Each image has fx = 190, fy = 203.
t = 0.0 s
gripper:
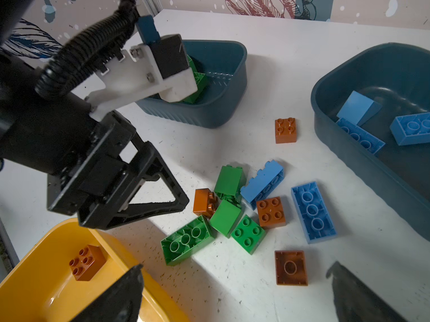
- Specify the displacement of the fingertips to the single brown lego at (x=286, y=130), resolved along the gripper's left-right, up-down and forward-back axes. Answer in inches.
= right: 3.0, then up: 0.0, then forward: 8.8
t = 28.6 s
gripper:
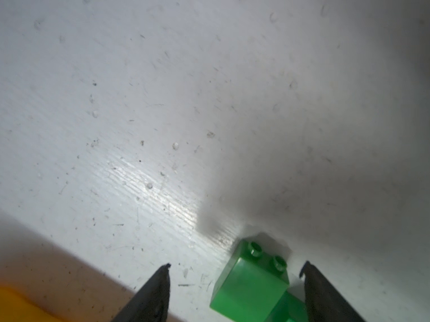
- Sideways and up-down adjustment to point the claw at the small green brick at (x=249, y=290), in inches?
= right: 0.3, then down: 0.7
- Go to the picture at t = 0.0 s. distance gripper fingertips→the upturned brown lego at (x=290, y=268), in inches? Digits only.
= 5.5
